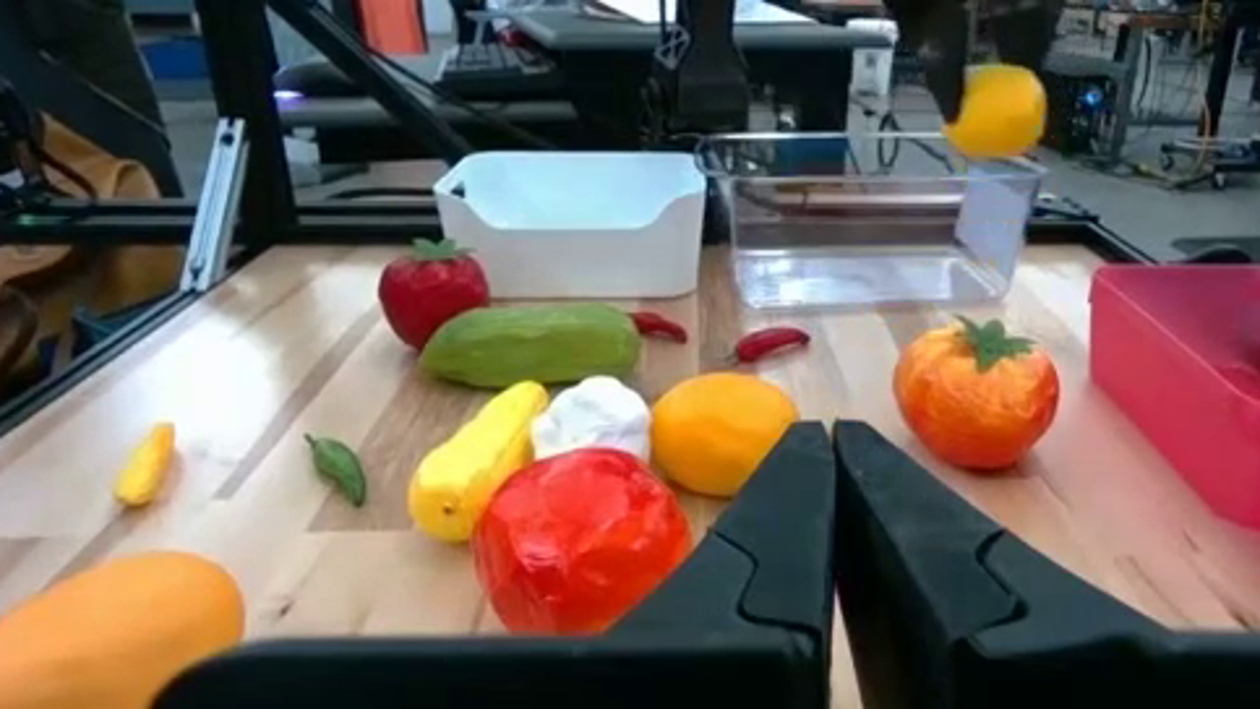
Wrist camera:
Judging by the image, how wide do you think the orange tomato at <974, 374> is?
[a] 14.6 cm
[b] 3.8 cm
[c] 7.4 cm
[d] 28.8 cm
c
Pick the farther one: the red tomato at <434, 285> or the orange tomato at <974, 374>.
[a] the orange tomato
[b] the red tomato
b
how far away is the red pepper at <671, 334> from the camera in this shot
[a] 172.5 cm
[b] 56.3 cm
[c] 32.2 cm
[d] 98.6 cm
b
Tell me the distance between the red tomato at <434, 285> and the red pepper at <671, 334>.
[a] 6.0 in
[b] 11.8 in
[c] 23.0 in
a
